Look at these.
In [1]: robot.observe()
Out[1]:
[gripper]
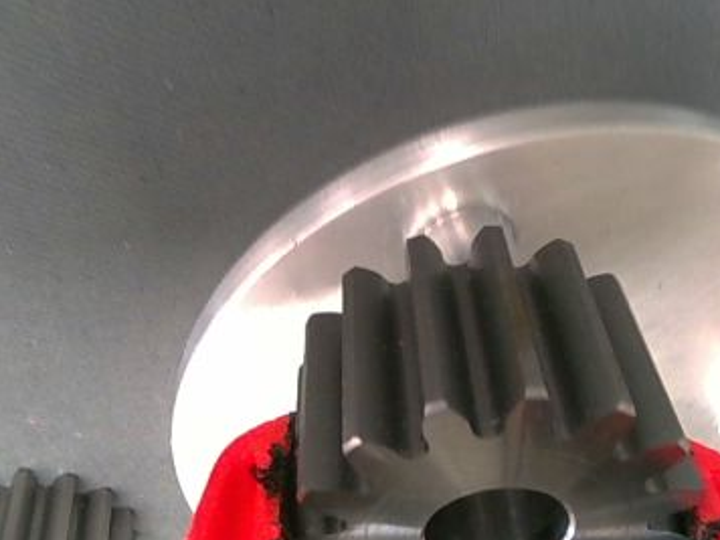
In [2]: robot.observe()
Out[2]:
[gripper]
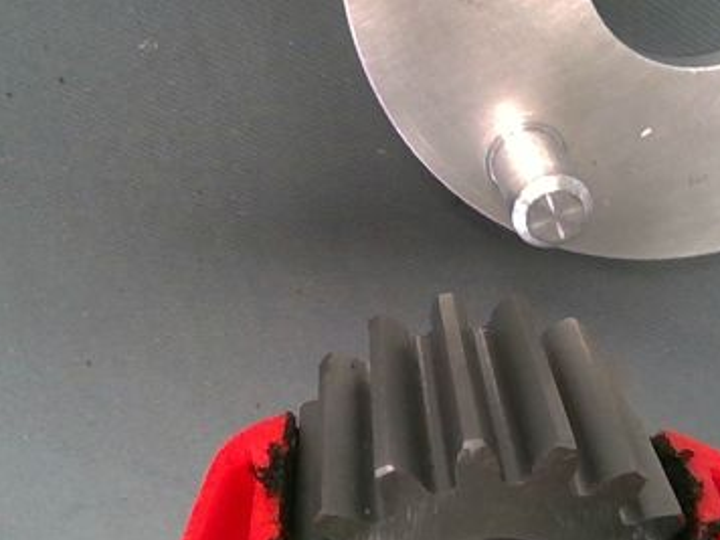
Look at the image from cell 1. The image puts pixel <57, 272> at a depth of 12.2cm.
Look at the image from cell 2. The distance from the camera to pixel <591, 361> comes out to 8.7cm.
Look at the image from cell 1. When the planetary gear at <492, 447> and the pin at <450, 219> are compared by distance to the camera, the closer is the planetary gear.
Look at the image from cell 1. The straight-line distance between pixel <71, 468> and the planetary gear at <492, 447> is 10.7cm.
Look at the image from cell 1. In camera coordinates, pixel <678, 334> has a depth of 14.6cm.
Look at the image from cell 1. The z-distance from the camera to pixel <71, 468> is 15.3cm.
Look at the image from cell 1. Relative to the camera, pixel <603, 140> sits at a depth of 11.4cm.
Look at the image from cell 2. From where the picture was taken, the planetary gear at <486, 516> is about 7.7cm away.
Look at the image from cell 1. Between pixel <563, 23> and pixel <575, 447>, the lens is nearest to pixel <575, 447>.
